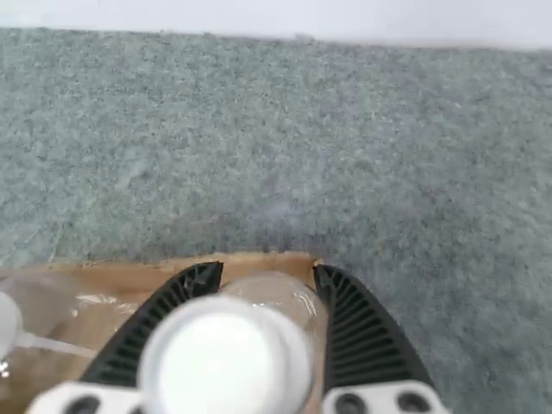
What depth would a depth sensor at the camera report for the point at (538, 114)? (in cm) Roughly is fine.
31cm

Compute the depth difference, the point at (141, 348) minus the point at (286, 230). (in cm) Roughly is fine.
-18cm

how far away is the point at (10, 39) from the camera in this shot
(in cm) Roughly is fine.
37cm

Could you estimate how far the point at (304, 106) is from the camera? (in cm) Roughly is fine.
33cm

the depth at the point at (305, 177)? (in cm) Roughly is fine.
29cm

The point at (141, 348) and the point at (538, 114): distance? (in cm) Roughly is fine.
34cm

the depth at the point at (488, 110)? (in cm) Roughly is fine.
31cm

